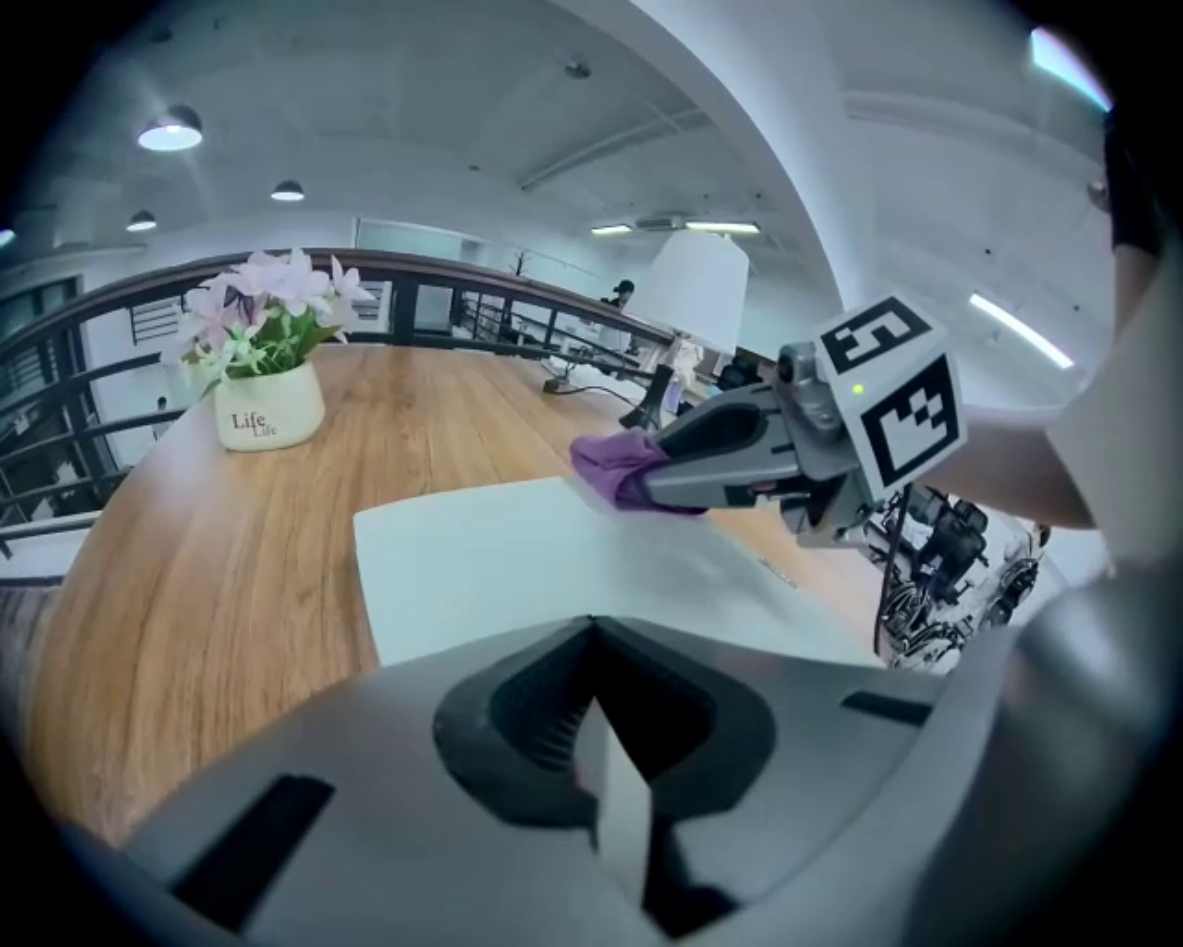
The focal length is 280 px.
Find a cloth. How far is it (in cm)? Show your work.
Position in the image: (610, 461)
Edges: (612, 501), (663, 450)
Apparent span = √((663 − 612)² + (501 − 450)²) = 72 px
Actual span ≈ 5.0 cm
Distance from the camera = focal length × actual span ÷ apparent span = 280 × 5.0 ÷ 72 = 19.4 cm
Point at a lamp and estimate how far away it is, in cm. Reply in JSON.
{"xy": [692, 291], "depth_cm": 37.5}
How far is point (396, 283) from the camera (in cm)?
60.1
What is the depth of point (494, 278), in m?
0.733
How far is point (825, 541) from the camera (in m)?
0.169
